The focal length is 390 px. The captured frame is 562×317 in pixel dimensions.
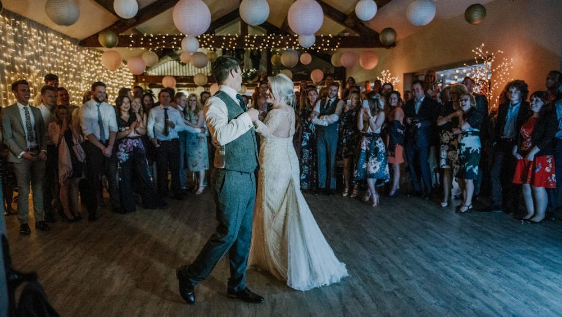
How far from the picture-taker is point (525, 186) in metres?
4.30

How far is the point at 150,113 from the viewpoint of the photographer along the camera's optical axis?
17.4 feet

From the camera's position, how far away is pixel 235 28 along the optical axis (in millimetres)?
14422

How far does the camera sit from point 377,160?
16.8 ft

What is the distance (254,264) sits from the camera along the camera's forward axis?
3059 millimetres

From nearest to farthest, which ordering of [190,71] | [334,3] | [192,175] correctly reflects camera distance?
1. [192,175]
2. [334,3]
3. [190,71]

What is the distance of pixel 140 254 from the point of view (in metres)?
3.44

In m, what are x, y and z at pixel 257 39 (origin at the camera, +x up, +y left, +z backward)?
(3.17, 0.64, -10.45)

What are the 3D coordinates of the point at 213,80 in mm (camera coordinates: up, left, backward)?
(2895, 2528, -14578)

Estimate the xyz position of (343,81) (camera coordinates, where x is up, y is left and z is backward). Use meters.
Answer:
(2.98, -2.40, -15.09)

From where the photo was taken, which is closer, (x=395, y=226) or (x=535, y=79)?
(x=395, y=226)

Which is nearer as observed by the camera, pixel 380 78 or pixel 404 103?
pixel 404 103

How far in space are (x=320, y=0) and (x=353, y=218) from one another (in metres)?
7.24

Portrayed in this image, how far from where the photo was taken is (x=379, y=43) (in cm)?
1057

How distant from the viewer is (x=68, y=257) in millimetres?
3410

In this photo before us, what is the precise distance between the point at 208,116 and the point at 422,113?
13.1ft

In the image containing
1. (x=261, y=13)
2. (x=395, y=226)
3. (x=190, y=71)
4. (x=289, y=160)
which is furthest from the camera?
(x=190, y=71)

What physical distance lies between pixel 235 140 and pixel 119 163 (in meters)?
3.09

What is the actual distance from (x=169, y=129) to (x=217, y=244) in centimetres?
341

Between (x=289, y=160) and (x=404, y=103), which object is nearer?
(x=289, y=160)

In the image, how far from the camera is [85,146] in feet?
14.9

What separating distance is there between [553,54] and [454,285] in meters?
4.59

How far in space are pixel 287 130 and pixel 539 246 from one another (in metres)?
2.57
